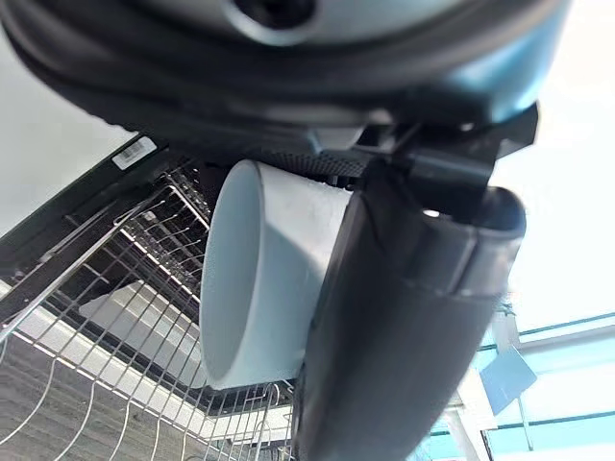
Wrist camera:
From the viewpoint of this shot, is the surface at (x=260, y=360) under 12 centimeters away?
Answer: Yes.
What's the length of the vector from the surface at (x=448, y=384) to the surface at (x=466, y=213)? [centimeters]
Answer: 3.7 centimeters.
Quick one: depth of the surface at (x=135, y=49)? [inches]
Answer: 1.7 inches.
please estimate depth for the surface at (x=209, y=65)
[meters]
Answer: 0.047 meters.
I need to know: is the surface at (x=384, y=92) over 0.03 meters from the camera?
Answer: Yes.
